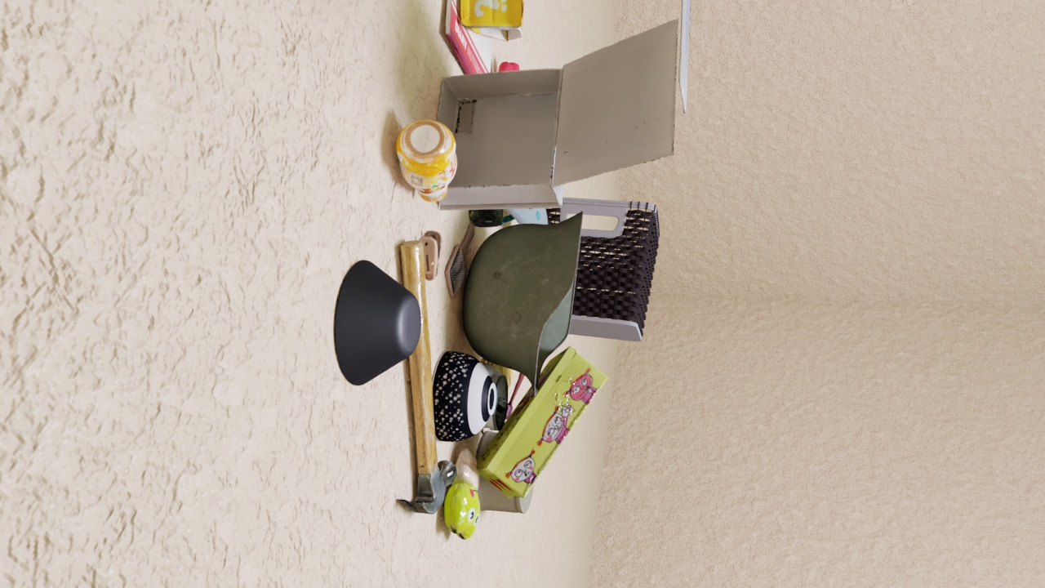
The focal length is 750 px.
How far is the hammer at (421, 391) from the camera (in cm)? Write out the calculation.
Edge pixels: (426, 236), (428, 513)
True span across the line of sight ~ 32.2 cm
Span in pixels = sqrt((428 - 426)**2 + (513 - 236)**2) = 277 px
Depth = focal length * true span / span in pixels = 750 * 32.2 / 277 = 87.2 cm
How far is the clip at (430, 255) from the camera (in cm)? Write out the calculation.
Edge pixels: (427, 231), (434, 279)
True span across the line of sight ~ 5.9 cm
Span in pixels = sqrt((434 - 427)**2 + (279 - 231)**2) = 49 px
Depth = focal length * true span / span in pixels = 750 * 5.9 / 49 = 90.3 cm
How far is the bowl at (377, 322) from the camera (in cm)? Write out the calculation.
Edge pixels: (361, 260), (361, 385)
True span across the line of sight ~ 12.2 cm
Span in pixels = 385 - 260 = 125 px
Depth = focal length * true span / span in pixels = 750 * 12.2 / 125 = 73.2 cm
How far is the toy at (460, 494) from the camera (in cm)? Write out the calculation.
Edge pixels: (463, 448), (463, 540)
True span across the line of sight ~ 12.8 cm
Span in pixels = 540 - 448 = 92 px
Depth = focal length * true span / span in pixels = 750 * 12.8 / 92 = 104.3 cm
